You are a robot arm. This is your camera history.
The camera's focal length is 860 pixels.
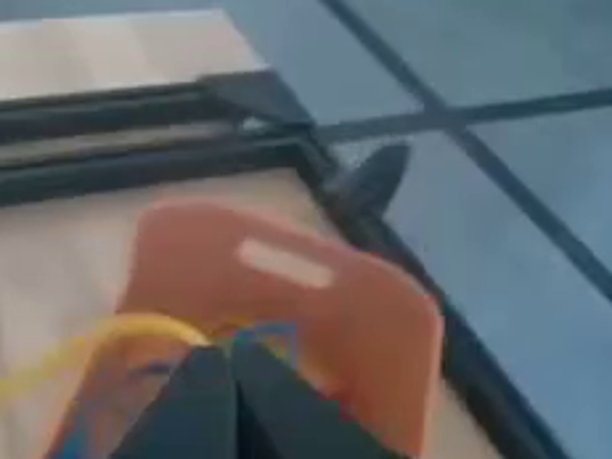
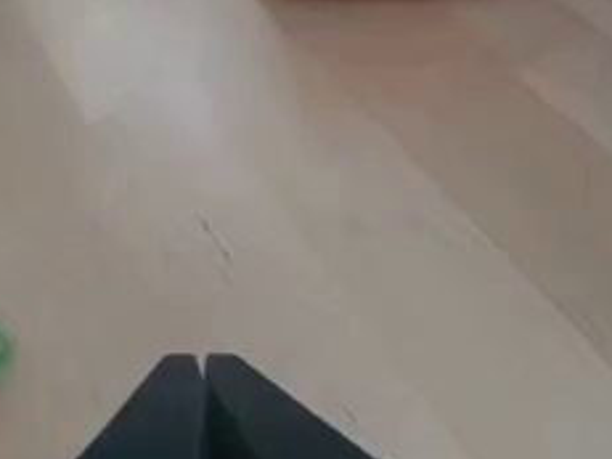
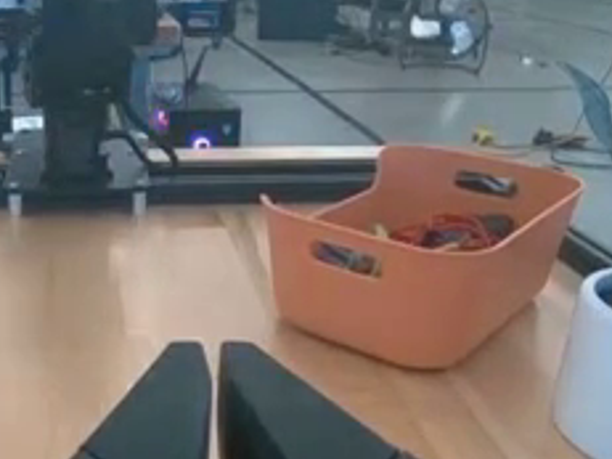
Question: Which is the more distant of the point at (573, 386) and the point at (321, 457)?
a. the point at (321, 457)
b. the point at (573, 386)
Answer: b

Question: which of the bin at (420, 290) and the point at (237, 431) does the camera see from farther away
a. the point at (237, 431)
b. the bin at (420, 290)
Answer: b

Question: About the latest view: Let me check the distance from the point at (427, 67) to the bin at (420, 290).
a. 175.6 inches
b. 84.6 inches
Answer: a

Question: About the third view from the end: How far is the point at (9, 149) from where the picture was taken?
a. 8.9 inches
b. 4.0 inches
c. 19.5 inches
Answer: c

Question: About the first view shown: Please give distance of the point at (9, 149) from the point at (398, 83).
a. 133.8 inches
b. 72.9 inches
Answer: b

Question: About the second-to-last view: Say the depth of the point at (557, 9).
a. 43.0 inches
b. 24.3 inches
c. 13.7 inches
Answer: c

